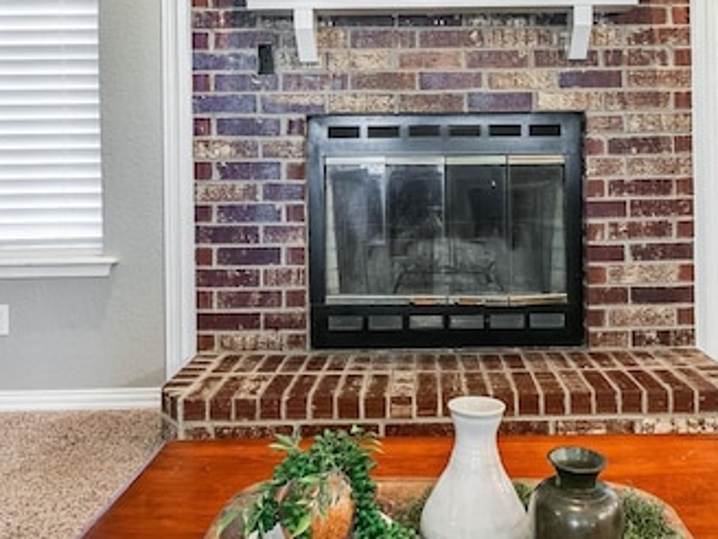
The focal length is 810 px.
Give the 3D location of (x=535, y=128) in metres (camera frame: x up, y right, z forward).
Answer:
(0.51, 0.64, 2.84)

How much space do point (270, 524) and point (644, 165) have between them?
2.29 metres

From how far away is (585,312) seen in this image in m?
2.88

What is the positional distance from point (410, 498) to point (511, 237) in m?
1.86

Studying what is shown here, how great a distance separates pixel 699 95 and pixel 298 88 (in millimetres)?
1452

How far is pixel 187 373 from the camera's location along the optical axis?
8.88ft

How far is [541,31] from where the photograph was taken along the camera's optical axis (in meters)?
2.78

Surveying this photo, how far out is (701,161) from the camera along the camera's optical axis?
280 centimetres

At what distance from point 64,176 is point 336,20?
1147 mm

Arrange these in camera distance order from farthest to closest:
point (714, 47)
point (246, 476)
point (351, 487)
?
point (714, 47) > point (246, 476) > point (351, 487)

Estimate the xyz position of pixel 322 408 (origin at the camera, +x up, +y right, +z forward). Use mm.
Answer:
(-387, -95, 2381)

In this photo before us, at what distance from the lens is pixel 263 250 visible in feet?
9.73

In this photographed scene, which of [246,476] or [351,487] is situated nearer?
[351,487]

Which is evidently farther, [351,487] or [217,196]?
[217,196]

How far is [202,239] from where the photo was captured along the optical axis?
299 centimetres

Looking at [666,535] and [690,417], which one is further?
[690,417]

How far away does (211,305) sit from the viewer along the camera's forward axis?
3.01 metres

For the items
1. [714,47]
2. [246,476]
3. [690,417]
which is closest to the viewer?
[246,476]

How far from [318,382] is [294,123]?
0.95 meters

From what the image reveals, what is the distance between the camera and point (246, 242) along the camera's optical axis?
2970 millimetres

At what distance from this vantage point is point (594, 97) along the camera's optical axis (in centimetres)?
280

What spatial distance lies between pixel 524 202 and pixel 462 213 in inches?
8.9

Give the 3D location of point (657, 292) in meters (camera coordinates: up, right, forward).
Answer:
(-0.08, 1.08, 2.84)
